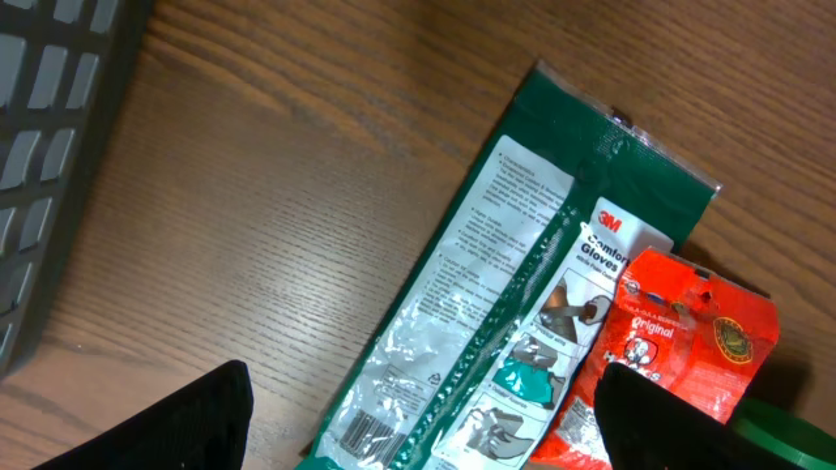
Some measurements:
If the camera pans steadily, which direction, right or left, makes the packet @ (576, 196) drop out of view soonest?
left
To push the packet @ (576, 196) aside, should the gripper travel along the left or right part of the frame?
right
